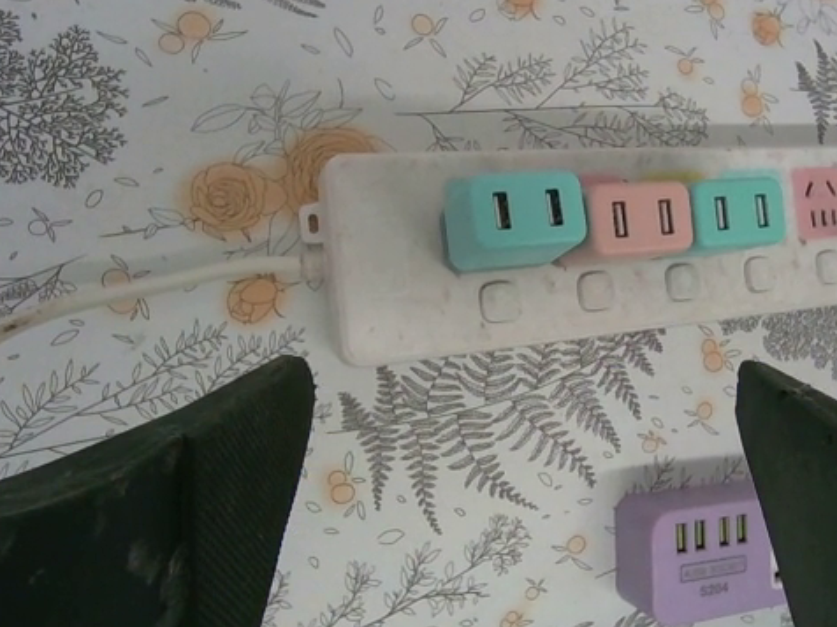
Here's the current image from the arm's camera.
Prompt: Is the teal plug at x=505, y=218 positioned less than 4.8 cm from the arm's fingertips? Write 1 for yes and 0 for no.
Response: 0

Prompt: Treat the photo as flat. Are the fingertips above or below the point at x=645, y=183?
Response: In the photo, the fingertips are below the point at x=645, y=183.

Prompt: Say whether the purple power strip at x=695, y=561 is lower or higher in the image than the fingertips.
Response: In the image, the purple power strip at x=695, y=561 appears lower than the fingertips.

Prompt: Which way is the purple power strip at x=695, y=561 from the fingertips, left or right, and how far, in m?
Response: It comes to 0.075 m right.

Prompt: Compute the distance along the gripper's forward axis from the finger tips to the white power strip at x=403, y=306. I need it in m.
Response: Roughly 0.075 m.

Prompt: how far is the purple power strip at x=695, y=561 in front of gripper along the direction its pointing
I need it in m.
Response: 0.018 m in the pointing direction.

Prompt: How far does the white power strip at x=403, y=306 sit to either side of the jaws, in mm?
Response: 43 mm left, roughly.

